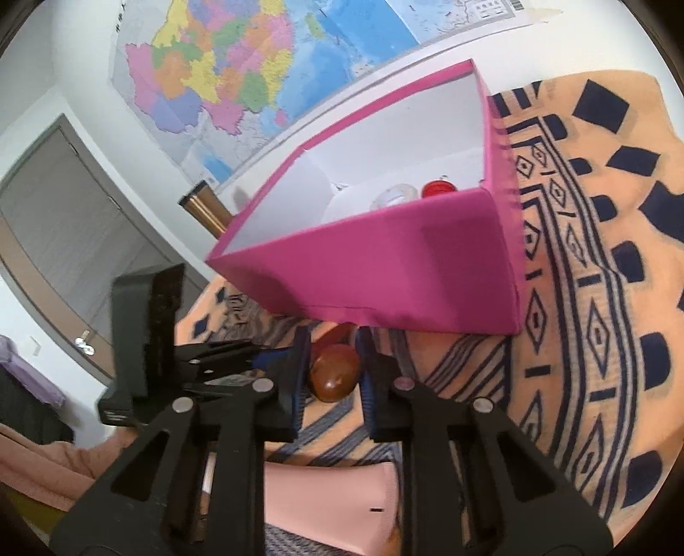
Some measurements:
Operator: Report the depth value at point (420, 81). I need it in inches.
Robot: 8.8 inches
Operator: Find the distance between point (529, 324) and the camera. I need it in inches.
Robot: 4.7 inches
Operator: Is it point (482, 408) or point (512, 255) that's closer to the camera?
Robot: Point (482, 408)
